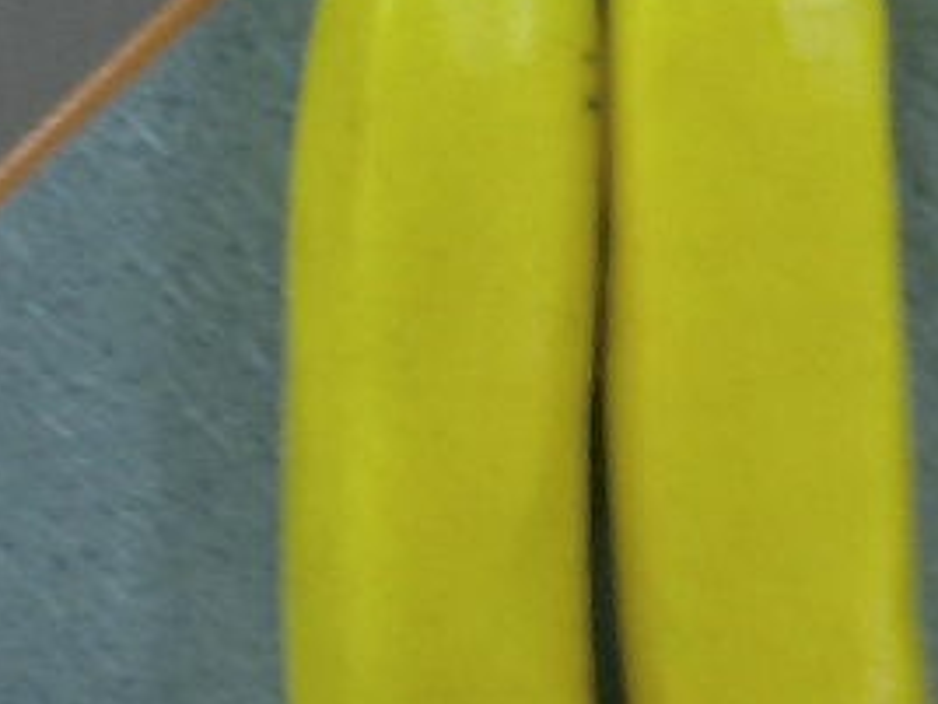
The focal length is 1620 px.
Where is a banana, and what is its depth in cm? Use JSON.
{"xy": [754, 366], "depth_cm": 18.7}
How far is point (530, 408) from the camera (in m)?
0.189
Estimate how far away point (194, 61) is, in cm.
21.3
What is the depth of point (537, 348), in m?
0.189
